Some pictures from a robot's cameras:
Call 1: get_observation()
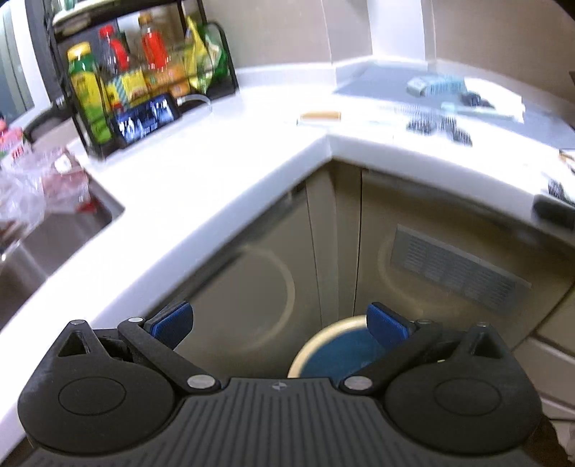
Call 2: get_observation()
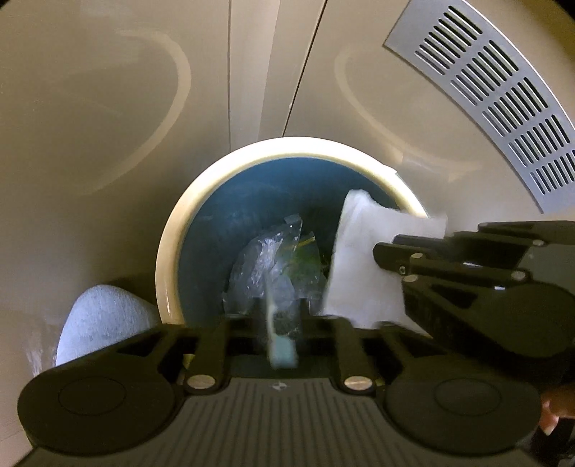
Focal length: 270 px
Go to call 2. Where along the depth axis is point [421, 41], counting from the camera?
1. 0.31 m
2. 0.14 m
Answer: 2
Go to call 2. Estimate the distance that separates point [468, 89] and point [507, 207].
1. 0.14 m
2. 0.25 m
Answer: 1
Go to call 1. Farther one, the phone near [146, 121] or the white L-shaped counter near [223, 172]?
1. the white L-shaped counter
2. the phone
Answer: 2
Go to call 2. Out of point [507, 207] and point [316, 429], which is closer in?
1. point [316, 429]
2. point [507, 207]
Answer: 1
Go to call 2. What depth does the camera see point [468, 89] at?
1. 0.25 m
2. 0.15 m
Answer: 2
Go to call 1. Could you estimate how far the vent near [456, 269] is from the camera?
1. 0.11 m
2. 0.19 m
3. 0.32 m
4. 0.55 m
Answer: 3
